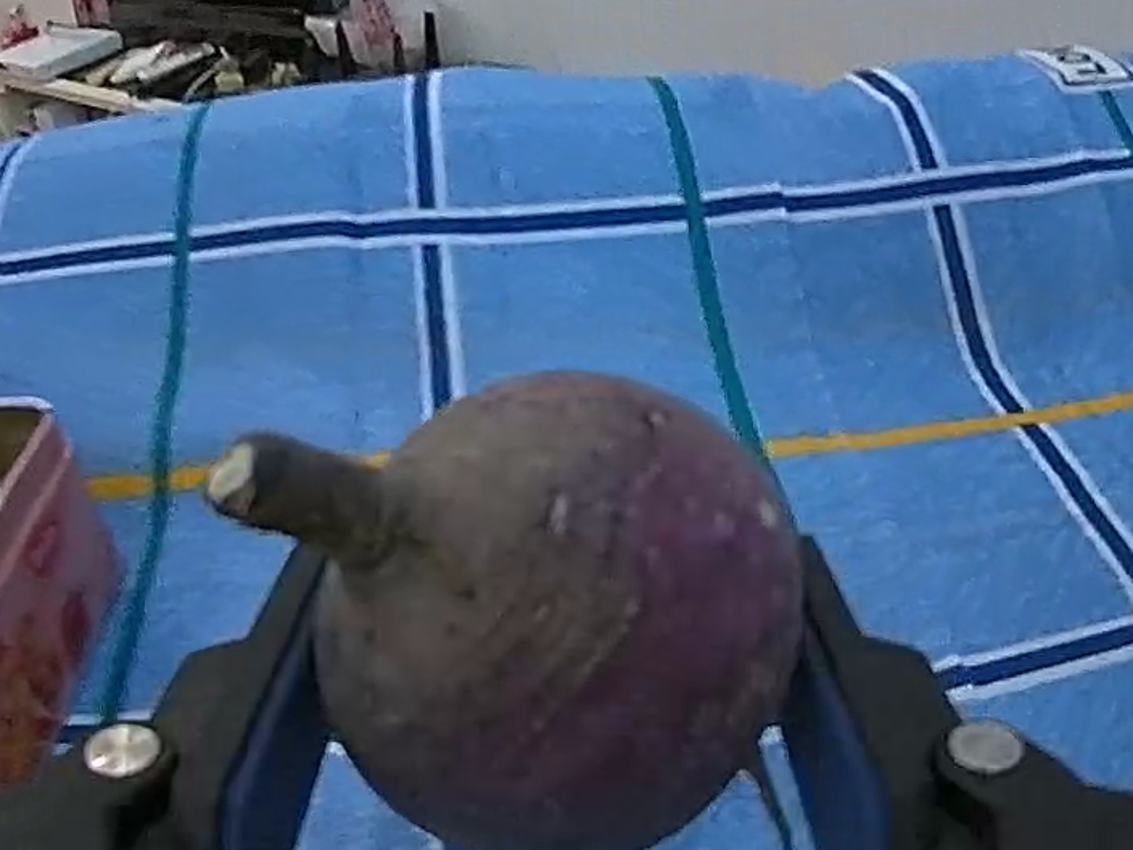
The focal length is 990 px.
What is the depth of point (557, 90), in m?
0.313
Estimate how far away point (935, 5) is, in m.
1.156
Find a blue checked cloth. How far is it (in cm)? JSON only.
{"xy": [969, 295], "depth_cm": 27.8}
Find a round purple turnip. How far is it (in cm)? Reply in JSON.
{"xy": [559, 622], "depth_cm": 8.7}
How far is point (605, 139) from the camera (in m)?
0.301
